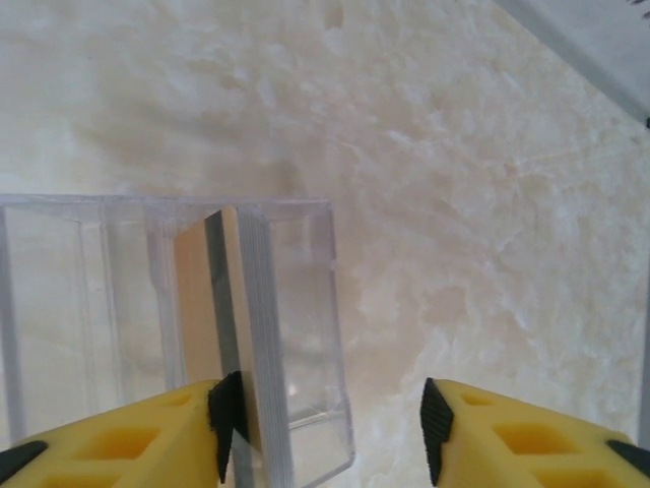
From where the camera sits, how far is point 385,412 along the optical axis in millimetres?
216

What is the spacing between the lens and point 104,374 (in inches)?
6.00

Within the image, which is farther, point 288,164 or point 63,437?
point 288,164

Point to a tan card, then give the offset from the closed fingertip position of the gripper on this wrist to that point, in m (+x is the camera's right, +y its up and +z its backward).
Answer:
(195, 306), offset (-0.038, 0.019, -0.022)

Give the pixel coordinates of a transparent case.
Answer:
(102, 306)

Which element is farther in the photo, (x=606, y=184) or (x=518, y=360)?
(x=606, y=184)

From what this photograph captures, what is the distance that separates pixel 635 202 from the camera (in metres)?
0.368

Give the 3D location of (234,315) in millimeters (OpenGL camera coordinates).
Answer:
(-22, -16, -96)

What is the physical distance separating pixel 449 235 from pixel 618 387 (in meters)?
0.232

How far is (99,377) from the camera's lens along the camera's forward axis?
0.152 metres

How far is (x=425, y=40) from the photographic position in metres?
0.245

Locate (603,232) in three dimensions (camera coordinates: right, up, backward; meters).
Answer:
(0.238, 0.014, -0.338)

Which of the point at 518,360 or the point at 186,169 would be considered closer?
the point at 186,169

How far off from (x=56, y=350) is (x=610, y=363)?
392mm

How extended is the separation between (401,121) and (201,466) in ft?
0.679

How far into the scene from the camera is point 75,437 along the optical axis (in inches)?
2.59

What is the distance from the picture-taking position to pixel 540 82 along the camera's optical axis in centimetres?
30.3

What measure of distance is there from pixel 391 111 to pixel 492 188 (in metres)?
0.093

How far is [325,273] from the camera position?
0.665 ft
